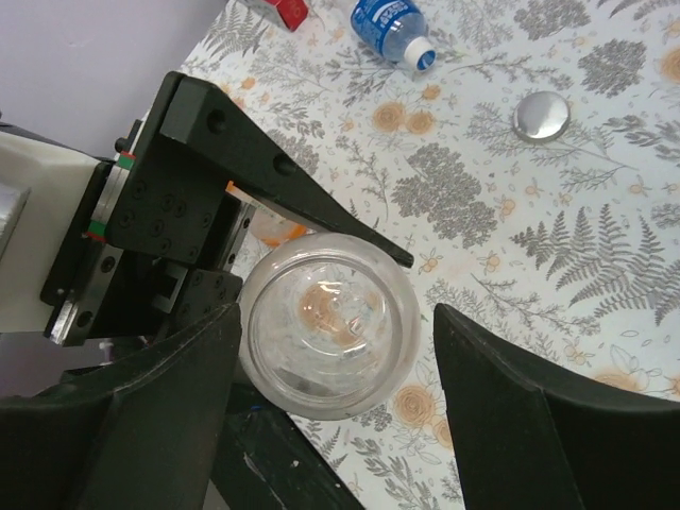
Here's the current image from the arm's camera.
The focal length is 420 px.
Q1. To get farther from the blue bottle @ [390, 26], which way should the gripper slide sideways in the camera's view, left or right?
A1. left

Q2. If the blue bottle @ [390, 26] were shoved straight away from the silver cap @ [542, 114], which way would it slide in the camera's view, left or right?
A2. left

